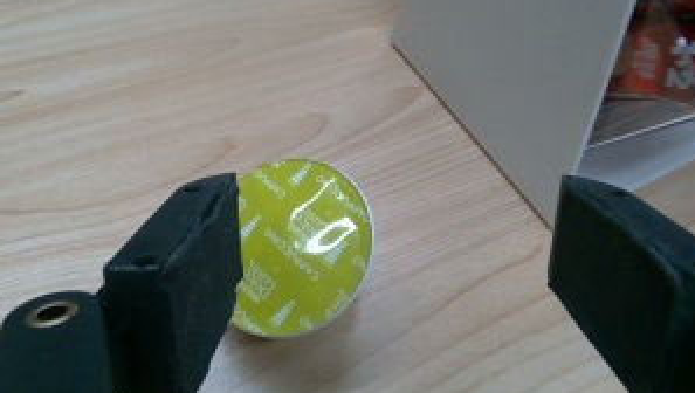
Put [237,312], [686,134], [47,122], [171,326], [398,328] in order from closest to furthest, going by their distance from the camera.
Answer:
[171,326] < [237,312] < [398,328] < [47,122] < [686,134]

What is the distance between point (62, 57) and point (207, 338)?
201mm

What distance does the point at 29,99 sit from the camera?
21.3 centimetres

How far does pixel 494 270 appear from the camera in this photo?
18.9cm

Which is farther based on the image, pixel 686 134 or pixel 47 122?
pixel 686 134

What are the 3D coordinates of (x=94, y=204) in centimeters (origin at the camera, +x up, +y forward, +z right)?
(-0.3, 18.7, -9.3)

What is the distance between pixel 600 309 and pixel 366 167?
0.440 ft

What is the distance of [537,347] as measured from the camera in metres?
0.17

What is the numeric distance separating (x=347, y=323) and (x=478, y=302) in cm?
4.8

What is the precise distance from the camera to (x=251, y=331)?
140mm

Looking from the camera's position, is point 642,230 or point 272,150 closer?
point 642,230

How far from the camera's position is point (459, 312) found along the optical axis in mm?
178

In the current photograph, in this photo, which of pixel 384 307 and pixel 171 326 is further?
pixel 384 307

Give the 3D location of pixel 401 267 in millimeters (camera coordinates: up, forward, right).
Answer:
(-26, 186, 20)

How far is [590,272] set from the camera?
0.09 metres

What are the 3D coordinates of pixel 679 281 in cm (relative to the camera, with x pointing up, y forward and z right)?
(-1.1, 6.7, 4.4)

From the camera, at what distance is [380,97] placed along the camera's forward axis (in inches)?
9.29

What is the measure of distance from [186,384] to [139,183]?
0.14 m

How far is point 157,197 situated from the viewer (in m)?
0.19

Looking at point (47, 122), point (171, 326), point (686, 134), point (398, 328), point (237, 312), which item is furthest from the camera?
point (686, 134)

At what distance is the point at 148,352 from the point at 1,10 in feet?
0.82

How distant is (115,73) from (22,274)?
0.10 m

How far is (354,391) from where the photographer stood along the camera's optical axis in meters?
0.16
